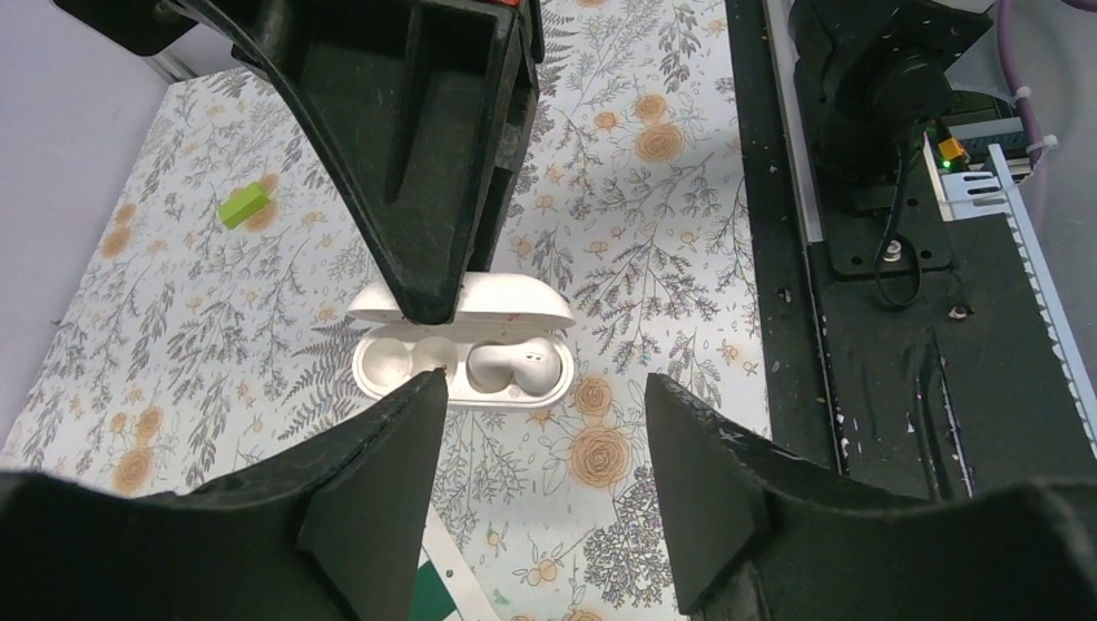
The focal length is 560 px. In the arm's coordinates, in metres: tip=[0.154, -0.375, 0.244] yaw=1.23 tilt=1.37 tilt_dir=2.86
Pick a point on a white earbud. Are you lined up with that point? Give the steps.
White earbud: pixel (527, 361)
Going straight down, the gripper lands at: (558, 404)
Error right in the image ≈ -0.006 m
Error up in the image ≈ 0.010 m
Image right, in the arm's axes = (cos(yaw), sin(yaw)) = (cos(1.23), sin(1.23)) = (0.334, 0.942)
Image up, in the arm's axes = (-sin(yaw), cos(yaw)) = (-0.942, 0.334)
Move = error right * image right + error up * image up = -0.006 * (0.334, 0.942) + 0.010 * (-0.942, 0.334) = (-0.011, -0.002) m
Goal = tip + move = (0.154, -0.375) + (-0.011, -0.002) = (0.143, -0.377) m
Length of the move = sqrt((-0.011)^2 + (-0.002)^2) = 0.011 m
Lined up (within 0.02 m)? 0.011 < 0.02, so yes
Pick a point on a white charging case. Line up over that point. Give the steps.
White charging case: pixel (512, 309)
Going straight down, the gripper lands at: (558, 404)
Error right in the image ≈ -0.005 m
Error up in the image ≈ 0.018 m
Image right, in the arm's axes = (cos(yaw), sin(yaw)) = (cos(1.23), sin(1.23)) = (0.334, 0.942)
Image up, in the arm's axes = (-sin(yaw), cos(yaw)) = (-0.942, 0.334)
Move = error right * image right + error up * image up = -0.005 * (0.334, 0.942) + 0.018 * (-0.942, 0.334) = (-0.019, 0.001) m
Goal = tip + move = (0.154, -0.375) + (-0.019, 0.001) = (0.135, -0.374) m
Length of the move = sqrt((-0.019)^2 + 0.001^2) = 0.019 m
Lined up to begin with (within 0.02 m)? 0.019 < 0.02, so yes
